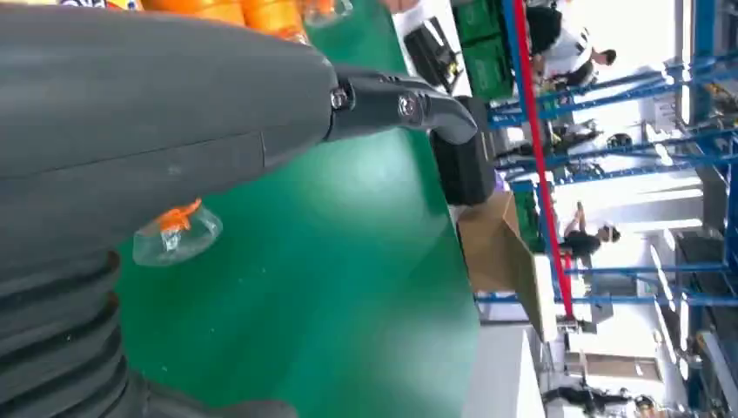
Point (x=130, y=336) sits 27.3 centimetres from the camera.
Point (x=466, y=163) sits 88.0 centimetres from the camera.
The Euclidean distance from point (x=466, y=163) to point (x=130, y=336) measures 75.4 centimetres.
